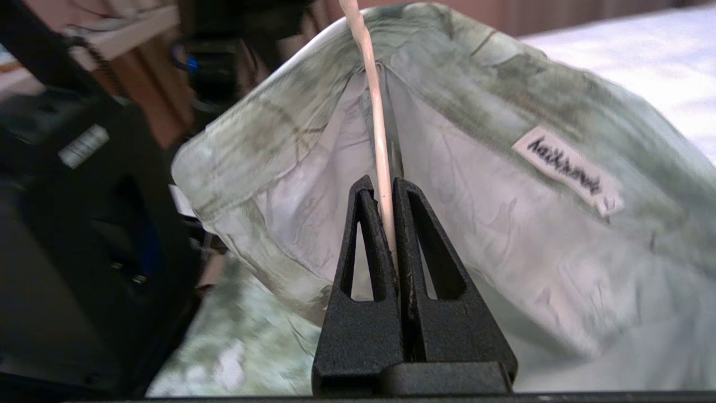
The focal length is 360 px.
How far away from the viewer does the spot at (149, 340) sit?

405 millimeters

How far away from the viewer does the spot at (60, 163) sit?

250 millimeters

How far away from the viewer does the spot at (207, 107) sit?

601 millimeters

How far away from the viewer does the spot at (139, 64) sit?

1409 millimeters

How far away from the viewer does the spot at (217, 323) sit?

365 millimeters

